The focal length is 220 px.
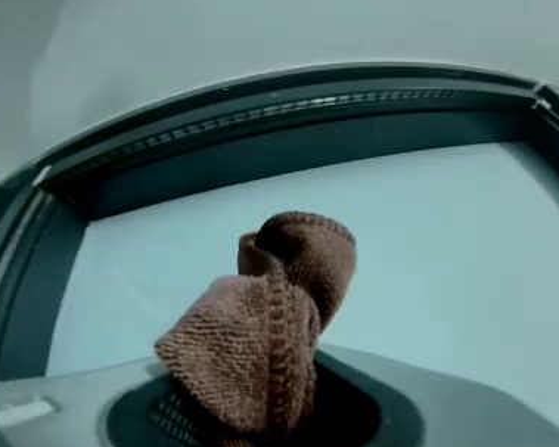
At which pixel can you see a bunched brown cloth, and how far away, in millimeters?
(264,329), 61 millimeters

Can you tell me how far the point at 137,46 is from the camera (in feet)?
0.66

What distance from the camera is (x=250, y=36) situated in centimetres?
22.1

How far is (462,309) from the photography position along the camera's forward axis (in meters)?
0.15

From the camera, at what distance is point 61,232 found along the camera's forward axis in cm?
19.3

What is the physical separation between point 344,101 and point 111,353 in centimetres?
32.0

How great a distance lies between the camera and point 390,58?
25.4 cm

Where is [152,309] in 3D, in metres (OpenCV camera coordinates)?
(-0.111, 0.076, 0.171)

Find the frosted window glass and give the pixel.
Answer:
(441, 276)

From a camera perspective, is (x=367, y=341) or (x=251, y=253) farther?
(x=367, y=341)

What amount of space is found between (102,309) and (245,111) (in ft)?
0.78

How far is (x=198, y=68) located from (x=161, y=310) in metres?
0.28

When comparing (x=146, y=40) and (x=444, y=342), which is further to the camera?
(x=146, y=40)

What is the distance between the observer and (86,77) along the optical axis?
20.4 cm

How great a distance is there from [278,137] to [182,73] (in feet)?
0.51

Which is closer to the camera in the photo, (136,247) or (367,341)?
(367,341)

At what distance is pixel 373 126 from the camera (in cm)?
23.4

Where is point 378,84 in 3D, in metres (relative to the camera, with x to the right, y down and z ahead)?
(0.106, -0.146, 0.205)

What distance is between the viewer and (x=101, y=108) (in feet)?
0.76
